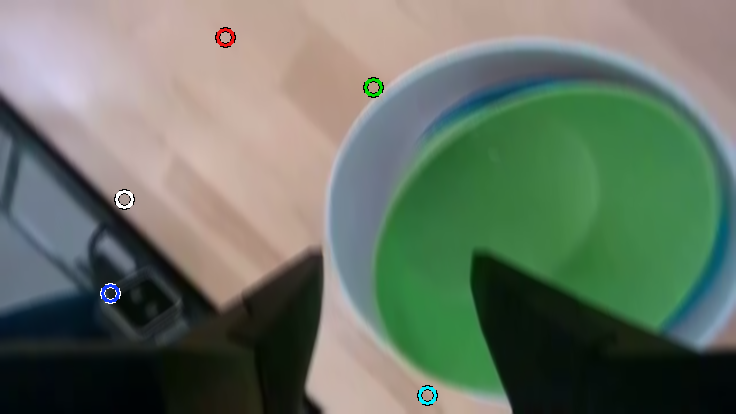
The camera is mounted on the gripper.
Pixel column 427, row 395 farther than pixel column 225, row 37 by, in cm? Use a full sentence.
From the camera, pixel column 427, row 395 is more distant than pixel column 225, row 37 by 3.9 cm.
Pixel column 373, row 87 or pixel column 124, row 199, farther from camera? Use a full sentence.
From the camera's viewpoint, the farther of pixel column 373, row 87 and pixel column 124, row 199 is pixel column 124, row 199.
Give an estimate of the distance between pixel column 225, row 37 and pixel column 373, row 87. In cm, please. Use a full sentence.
The estimated distance from pixel column 373, row 87 to pixel column 225, row 37 is 10.4 cm.
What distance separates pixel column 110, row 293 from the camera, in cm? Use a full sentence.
The camera's distance to pixel column 110, row 293 comes out to 29.0 cm.
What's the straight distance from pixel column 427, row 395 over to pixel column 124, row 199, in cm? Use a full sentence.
From pixel column 427, row 395 to pixel column 124, row 199 it is 29.7 cm.
